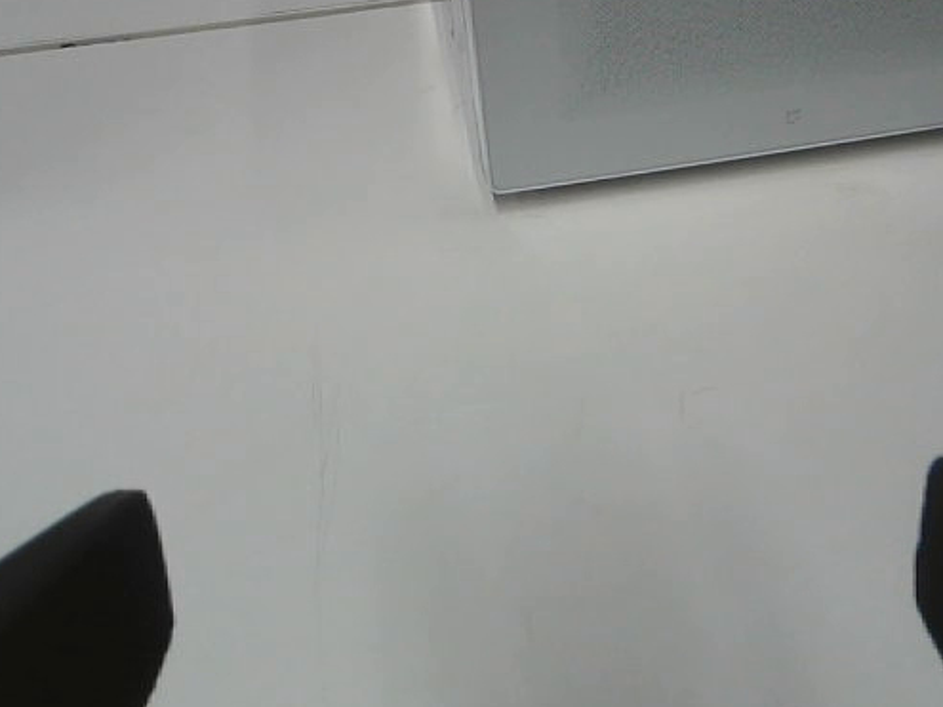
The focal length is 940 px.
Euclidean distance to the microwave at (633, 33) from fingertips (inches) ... 14.9
